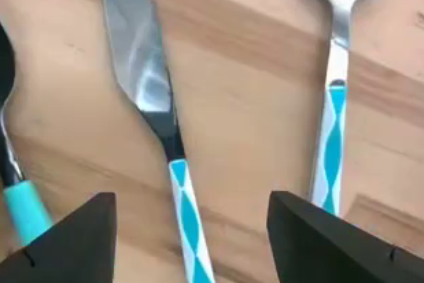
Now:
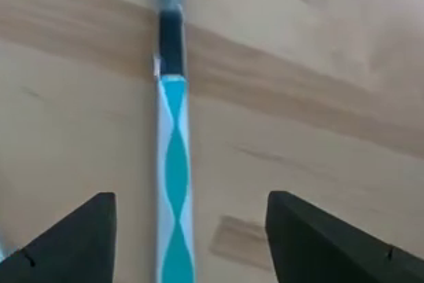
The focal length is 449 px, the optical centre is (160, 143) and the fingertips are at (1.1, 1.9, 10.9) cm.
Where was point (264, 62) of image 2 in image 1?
[400, 81]
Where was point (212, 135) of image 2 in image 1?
[357, 131]
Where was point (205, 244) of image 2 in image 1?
[343, 213]
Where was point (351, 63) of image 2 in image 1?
out of view
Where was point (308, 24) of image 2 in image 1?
out of view
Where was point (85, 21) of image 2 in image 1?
[274, 44]
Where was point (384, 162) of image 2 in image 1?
out of view
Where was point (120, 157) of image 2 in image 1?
[286, 142]
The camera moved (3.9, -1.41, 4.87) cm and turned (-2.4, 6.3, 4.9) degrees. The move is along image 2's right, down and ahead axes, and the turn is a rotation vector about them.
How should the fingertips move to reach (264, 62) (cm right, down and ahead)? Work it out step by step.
In image 1: (400, 81)
Lens distortion: small
Without the rotation = (400, 81) rotated by (2.4, -6.3, -4.9) degrees = (335, 48)
Parallax in x = 335 - 264 = 71 px
Pixels from centre = 335 - 160 = 175 px
Depth = (focal length × move right - pixels from centre × move ahead) / parallax = (449 × 3.9 - 175 × 4.87) / 71 = (1751.1 - 852.25) / 71 = 898.85 / 71 = 12.7 cm
Right of the camera = (x - centre x) × depth / focal length = (264 - 160) × 12.7 / 449 = 2.9 cm
Down from the camera = (y - centre y) × depth / focal length = (62 - 143) × 12.7 / 449 = -2.3 cm
From the fingertips = (right, down, depth) - fingertips = (2.9, -2.3, 12.7) - (1.1, 1.9, 10.9) = (1.8, -4.2, 1.8) cm
Between the fingers? no
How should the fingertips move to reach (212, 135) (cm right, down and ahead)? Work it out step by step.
In image 1: (357, 131)
Lens distortion: small
Without the rotation = (357, 131) rotated by (2.4, -6.3, -4.9) degrees = (299, 99)
Parallax in x = 299 - 212 = 87 px
Pixels from centre = 299 - 160 = 139 px
Depth = (focal length × move right - pixels from centre × move ahead) / parallax = (449 × 3.9 - 139 × 4.87) / 87 = (1751.1 - 676.93) / 87 = 1074.17 / 87 = 12.3 cm
Right of the camera = (x - centre x) × depth / focal length = (212 - 160) × 12.3 / 449 = 1.4 cm
Down from the camera = (y - centre y) × depth / focal length = (135 - 143) × 12.3 / 449 = -0.2 cm
From the fingertips = (right, down, depth) - fingertips = (1.4, -0.2, 12.3) - (1.1, 1.9, 10.9) = (0.3, -2.1, 1.4) cm
Between the fingers? no
